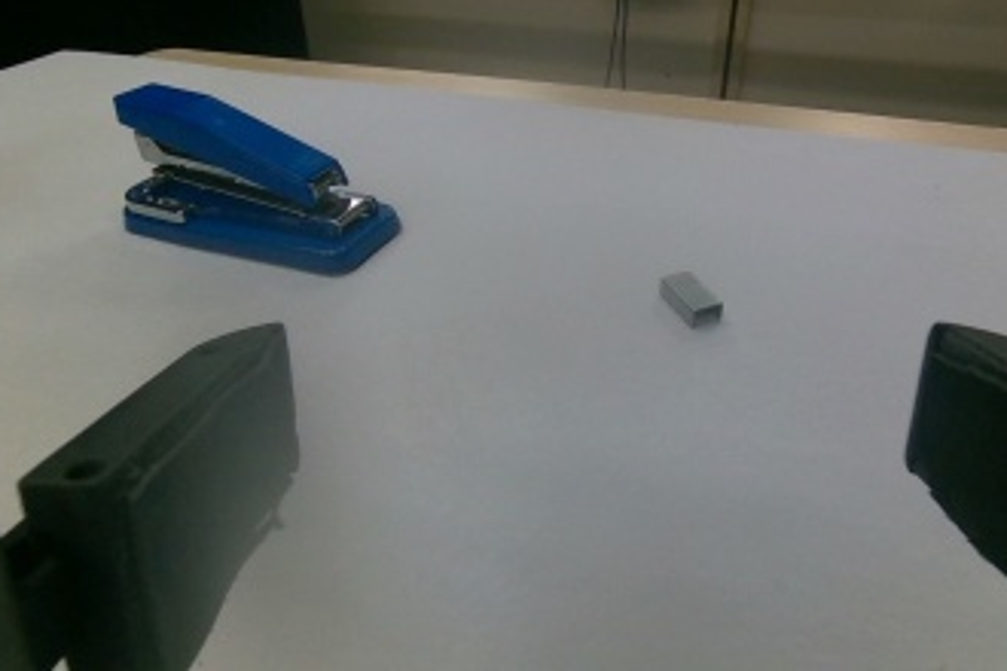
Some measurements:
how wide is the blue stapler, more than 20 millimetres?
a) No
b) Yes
b
